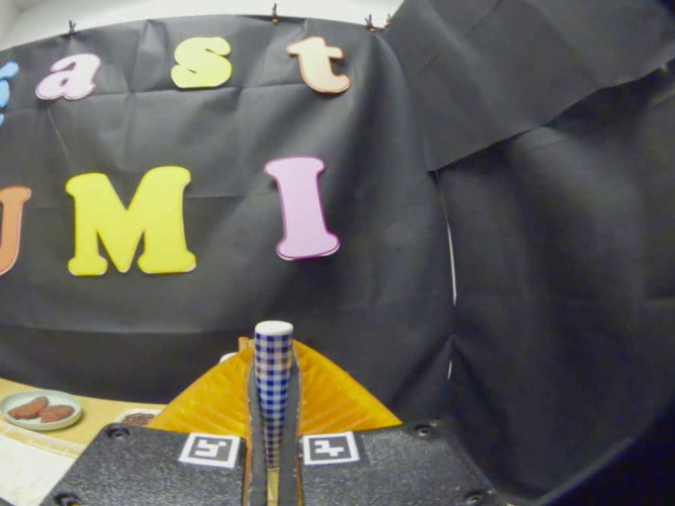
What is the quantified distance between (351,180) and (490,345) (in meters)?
0.673

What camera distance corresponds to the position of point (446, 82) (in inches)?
30.79

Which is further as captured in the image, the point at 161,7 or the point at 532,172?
the point at 161,7

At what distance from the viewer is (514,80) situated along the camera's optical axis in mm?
563

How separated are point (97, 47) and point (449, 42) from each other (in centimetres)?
113.9

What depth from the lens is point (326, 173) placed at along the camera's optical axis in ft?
2.854

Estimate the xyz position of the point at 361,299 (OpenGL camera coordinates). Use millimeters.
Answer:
(69, -150, -882)

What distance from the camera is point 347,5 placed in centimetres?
101.6

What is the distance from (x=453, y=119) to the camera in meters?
0.809

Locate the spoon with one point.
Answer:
[274, 381]

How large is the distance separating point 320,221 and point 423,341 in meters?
0.515

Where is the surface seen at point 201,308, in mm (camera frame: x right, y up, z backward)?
(-328, -165, -725)

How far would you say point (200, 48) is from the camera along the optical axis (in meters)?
0.746

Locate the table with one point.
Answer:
[98,423]

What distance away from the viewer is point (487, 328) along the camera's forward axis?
0.791m

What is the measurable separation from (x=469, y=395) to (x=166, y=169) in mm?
1163

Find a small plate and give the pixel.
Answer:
(40, 409)

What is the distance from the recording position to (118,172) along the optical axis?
66.1 centimetres
